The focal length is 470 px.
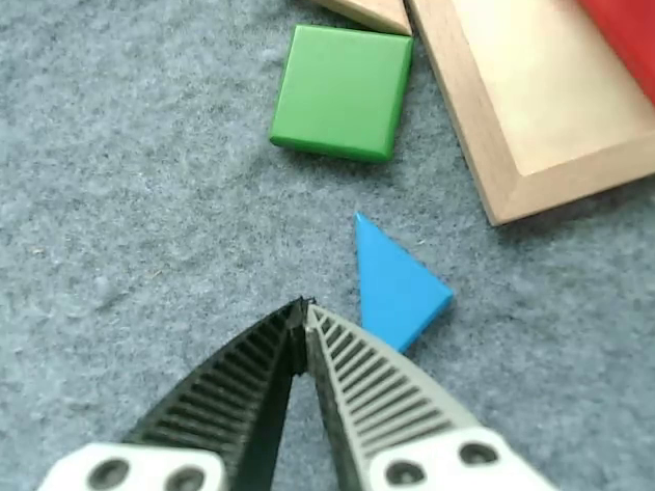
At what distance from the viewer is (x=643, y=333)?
0.124 meters

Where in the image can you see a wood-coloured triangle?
[364,8]

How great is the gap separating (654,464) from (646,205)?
2.67 inches

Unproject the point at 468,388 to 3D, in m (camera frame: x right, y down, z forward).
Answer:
(0.039, 0.040, 0.130)

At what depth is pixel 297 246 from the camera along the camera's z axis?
141 mm

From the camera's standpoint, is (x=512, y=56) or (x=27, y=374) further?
(x=27, y=374)

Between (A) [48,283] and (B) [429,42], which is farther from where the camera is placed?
(A) [48,283]

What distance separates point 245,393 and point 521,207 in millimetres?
83

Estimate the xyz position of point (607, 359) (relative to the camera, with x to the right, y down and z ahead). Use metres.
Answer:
(0.074, 0.030, 0.125)

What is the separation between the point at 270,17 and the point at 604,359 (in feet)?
0.455

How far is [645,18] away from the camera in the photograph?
12.1 cm

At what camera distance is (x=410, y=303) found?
0.125 m

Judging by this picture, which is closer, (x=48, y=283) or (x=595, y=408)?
(x=595, y=408)

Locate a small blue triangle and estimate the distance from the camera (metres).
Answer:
(396, 287), 0.126 metres

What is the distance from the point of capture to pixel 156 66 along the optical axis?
0.153 metres

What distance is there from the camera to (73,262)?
153 millimetres

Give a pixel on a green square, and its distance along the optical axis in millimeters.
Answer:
(344, 90), 132 millimeters

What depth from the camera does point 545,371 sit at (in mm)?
127

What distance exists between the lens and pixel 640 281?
125 millimetres

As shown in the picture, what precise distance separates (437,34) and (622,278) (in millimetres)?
82
